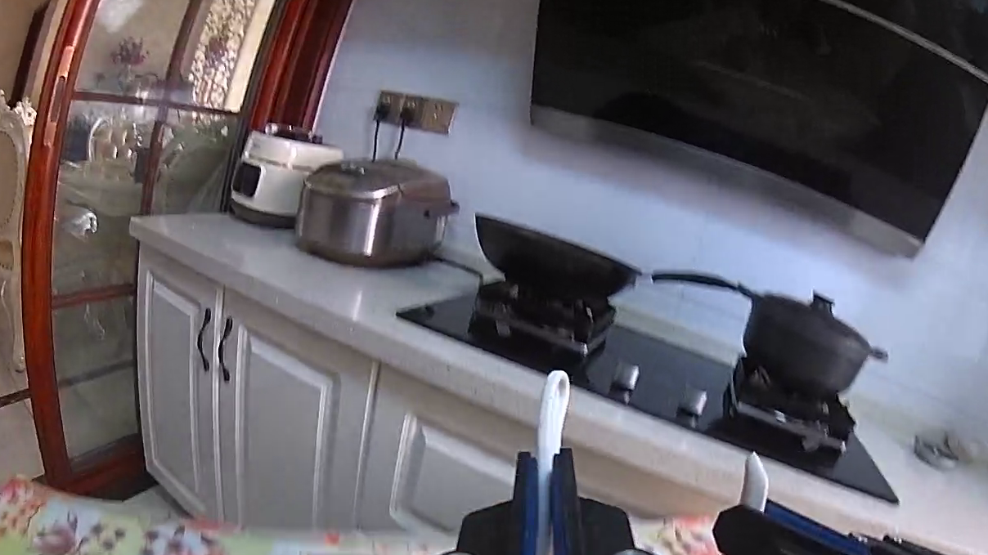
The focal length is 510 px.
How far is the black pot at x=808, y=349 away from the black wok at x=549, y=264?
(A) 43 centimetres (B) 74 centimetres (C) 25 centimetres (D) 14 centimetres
(A)

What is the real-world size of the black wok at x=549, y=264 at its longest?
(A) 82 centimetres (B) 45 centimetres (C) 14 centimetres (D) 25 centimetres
(D)

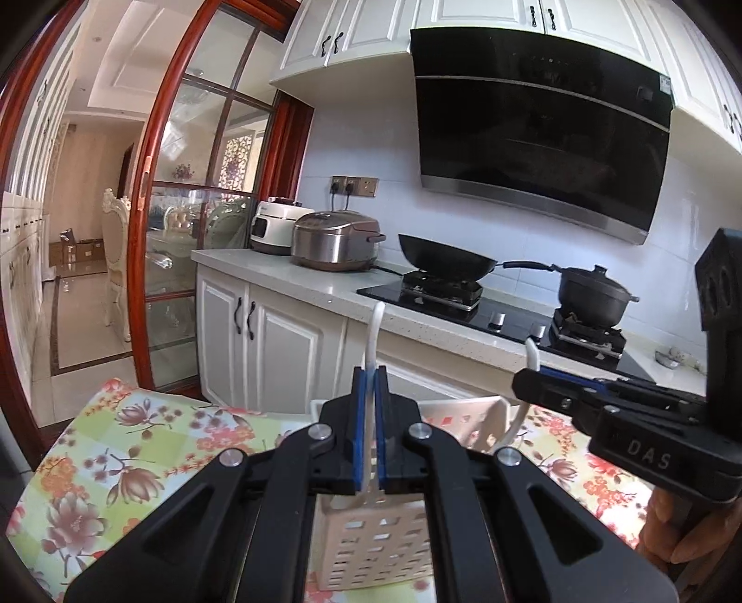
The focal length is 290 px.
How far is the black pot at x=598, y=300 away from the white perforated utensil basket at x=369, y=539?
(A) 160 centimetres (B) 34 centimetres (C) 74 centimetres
(C)

